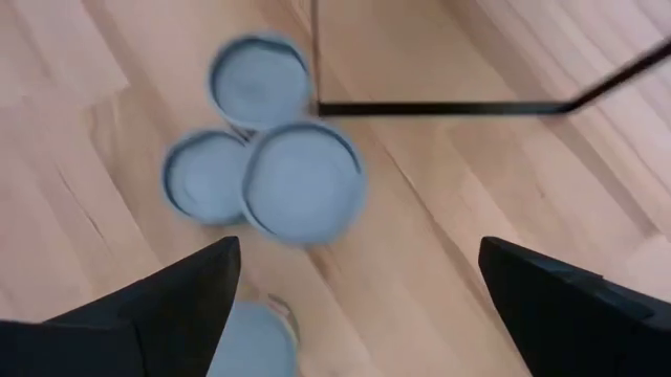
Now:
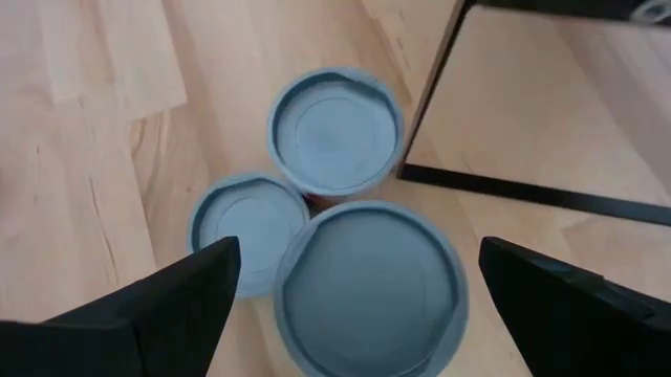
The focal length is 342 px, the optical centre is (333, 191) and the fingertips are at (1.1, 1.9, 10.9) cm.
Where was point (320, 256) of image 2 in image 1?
[264, 167]
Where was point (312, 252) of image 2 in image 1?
[257, 167]
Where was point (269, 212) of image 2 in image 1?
[222, 157]
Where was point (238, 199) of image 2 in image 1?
[195, 154]
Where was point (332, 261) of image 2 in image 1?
[274, 168]
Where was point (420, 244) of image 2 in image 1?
[333, 147]
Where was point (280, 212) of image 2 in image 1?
[231, 155]
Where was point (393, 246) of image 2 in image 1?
[314, 149]
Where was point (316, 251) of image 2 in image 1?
[260, 166]
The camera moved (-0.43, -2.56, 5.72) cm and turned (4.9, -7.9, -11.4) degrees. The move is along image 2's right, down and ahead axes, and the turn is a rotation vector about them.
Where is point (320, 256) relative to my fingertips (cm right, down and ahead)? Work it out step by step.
Match in image 1: (264, 167)
Lens distortion: small
With the camera's turn undone = (264, 167) rotated by (-4.9, 7.9, 11.4) degrees = (315, 188)
Disparity in y = 188 − 256 = -68 px
Pixels from centre = 188 − 191 = -3 px
Depth = (focal length × move down − pixels from centre × move ahead) / disparity = (342 × (-2.56) − (-3) × 5.72) / (-68) = (-875.52 − (-17.16)) / (-68) = -858.36 / (-68) = 12.6 cm
Right of the camera = (x − centre x) × depth / focal length = (320 − 333) × 12.6 / 342 = -0.5 cm
Down from the camera = (y − centre y) × depth / focal length = (256 − 191) × 12.6 / 342 = 2.4 cm
Offset = (right, down, depth) − fingertips = (-0.5, 2.4, 12.6) − (1.1, 1.9, 10.9) = (-1.6, 0.5, 1.7) cm
If I closed now, would that point be between the fingertips? maybe
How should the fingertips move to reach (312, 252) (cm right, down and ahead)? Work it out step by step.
Match in image 1: (257, 167)
Lens distortion: small
With the camera's turn undone = (257, 167) rotated by (-4.9, 7.9, 11.4) degrees = (308, 187)
Disparity in y = 187 − 252 = -65 px
Pixels from centre = 187 − 191 = -4 px
Depth = (focal length × move down − pixels from centre × move ahead) / disparity = (342 × (-2.56) − (-4) × 5.72) / (-65) = (-875.52 − (-22.88)) / (-65) = -852.64 / (-65) = 13.1 cm
Right of the camera = (x − centre x) × depth / focal length = (312 − 333) × 13.1 / 342 = -0.8 cm
Down from the camera = (y − centre y) × depth / focal length = (252 − 191) × 13.1 / 342 = 2.3 cm
Offset = (right, down, depth) − fingertips = (-0.8, 2.3, 13.1) − (1.1, 1.9, 10.9) = (-1.9, 0.4, 2.2) cm
If I closed now, would that point be between the fingertips? no
